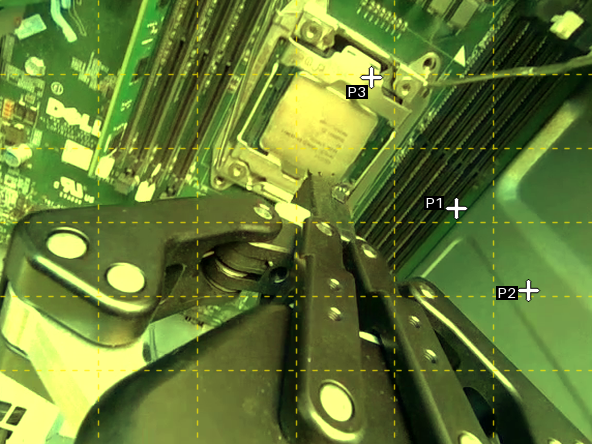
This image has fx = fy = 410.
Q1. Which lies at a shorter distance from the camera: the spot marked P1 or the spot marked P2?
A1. The spot marked P2

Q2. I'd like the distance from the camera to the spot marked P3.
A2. 166 millimeters

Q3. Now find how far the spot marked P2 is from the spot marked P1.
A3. 61 millimeters

